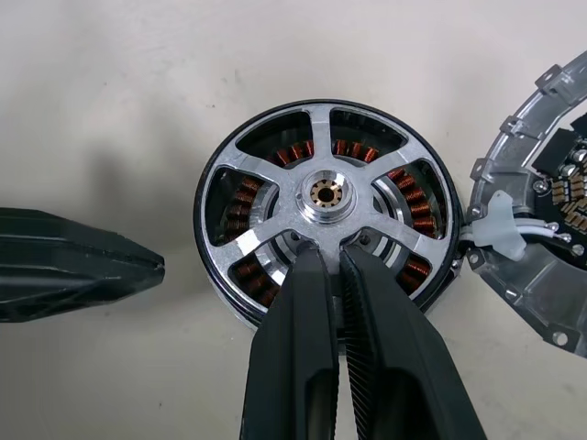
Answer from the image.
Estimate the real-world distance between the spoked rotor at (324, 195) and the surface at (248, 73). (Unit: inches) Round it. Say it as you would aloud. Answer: four inches
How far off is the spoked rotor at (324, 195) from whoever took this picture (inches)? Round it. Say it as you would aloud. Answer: four inches
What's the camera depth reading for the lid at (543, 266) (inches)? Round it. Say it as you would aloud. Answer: four inches
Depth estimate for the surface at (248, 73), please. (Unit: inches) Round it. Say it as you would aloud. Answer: seven inches
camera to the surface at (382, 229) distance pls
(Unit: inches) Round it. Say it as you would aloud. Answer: four inches
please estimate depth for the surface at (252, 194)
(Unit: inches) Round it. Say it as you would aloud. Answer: five inches
